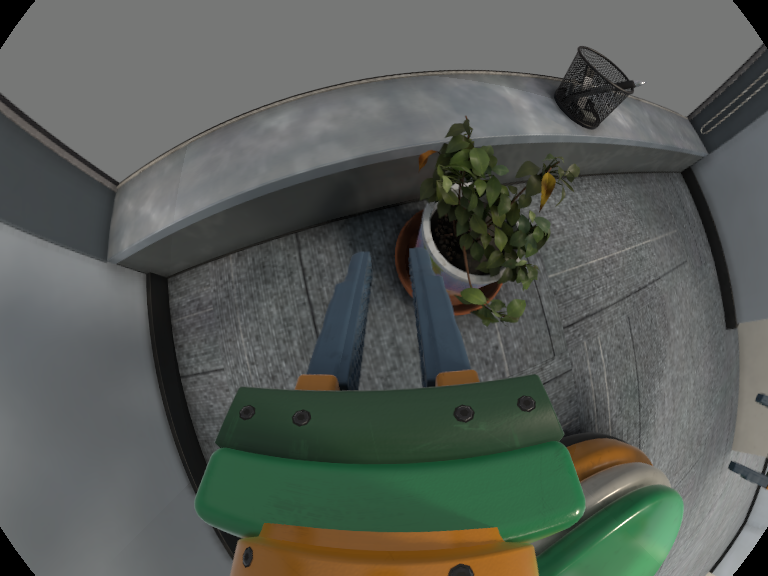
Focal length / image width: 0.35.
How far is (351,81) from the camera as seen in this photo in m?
0.266

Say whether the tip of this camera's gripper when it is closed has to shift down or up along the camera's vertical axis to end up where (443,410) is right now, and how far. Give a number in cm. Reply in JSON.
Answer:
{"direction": "down", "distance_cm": 4.3}

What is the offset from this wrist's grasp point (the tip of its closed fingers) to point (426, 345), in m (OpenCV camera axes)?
(0.010, 0.035, -0.078)

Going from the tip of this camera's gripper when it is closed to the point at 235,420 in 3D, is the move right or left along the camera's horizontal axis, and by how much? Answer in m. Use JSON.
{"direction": "left", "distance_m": 0.041}

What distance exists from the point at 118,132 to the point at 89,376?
0.293 meters

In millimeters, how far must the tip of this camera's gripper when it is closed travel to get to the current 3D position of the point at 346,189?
176

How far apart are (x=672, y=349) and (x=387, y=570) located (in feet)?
2.286

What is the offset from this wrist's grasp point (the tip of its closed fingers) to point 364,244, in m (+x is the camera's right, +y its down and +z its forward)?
(-0.031, -0.043, 0.201)

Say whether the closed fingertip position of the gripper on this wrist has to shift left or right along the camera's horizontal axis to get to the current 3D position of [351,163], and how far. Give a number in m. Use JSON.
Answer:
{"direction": "left", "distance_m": 0.037}

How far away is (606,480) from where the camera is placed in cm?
17.4

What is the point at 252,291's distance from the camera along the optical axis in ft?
1.171

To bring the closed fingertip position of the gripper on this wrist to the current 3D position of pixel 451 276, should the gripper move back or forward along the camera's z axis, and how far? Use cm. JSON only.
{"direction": "forward", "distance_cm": 8.4}

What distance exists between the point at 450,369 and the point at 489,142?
0.934 ft

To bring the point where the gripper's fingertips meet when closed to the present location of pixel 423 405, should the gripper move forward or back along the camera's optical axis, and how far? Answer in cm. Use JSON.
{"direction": "back", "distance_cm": 11.0}

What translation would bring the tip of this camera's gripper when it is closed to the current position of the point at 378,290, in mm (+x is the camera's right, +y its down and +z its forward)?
(-11, 19, 190)

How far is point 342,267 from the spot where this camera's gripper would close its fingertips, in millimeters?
204

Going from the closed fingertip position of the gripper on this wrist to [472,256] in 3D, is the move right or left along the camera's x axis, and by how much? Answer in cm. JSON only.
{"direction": "right", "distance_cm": 7.8}

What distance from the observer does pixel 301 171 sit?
0.245m

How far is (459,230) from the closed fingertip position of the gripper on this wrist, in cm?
9.9

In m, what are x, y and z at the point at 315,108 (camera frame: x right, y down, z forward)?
(-0.079, -0.207, 0.261)
